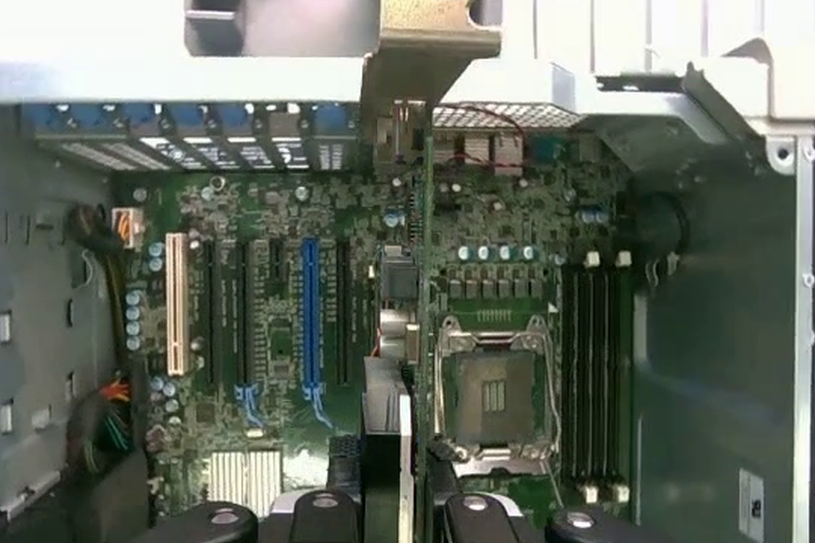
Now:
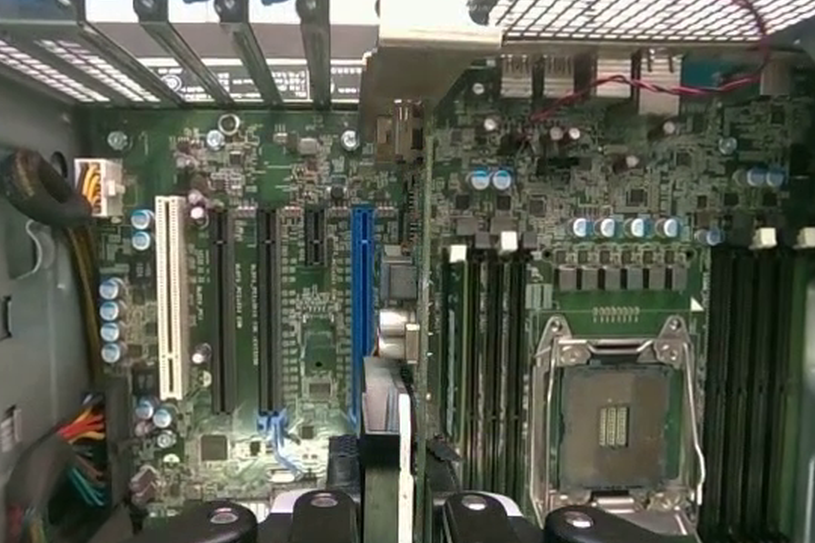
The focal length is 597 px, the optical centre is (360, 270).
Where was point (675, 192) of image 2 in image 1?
[534, 227]
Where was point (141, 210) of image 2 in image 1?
[155, 243]
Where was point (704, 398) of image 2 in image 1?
[560, 376]
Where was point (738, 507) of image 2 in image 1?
[589, 456]
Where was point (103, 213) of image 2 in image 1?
[130, 245]
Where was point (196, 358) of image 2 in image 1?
[194, 346]
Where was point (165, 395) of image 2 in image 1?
[171, 372]
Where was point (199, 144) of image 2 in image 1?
[197, 197]
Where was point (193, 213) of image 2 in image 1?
[192, 245]
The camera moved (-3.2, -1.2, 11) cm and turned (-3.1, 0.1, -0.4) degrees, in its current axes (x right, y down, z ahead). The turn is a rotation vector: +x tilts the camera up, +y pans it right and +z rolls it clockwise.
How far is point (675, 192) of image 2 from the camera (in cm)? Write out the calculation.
In image 1: (534, 227)
Lens distortion: small
With the camera's turn undone = (534, 227) rotated by (3.1, -0.1, 0.4) degrees = (534, 196)
Shift in x = 534 - 675 = -141 px
Pixels from centre = 534 - 360 = 174 px
Depth = (focal length * move right - pixels from centre * move ahead) / shift = (597 * (-3.2) - 174 * 11) / (-141) = (-1910.4 - 1914) / (-141) = -3824.4 / (-141) = 27.1 cm
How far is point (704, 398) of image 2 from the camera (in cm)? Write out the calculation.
In image 1: (560, 376)
Lens distortion: small
With the camera's turn undone = (560, 376) rotated by (3.1, -0.1, 0.4) degrees = (557, 344)
Shift in x = 557 - 704 = -147 px
Pixels from centre = 557 - 360 = 197 px
Depth = (focal length * move right - pixels from centre * move ahead) / shift = (597 * (-3.2) - 197 * 11) / (-147) = (-1910.4 - 2167) / (-147) = -4077.4 / (-147) = 27.7 cm
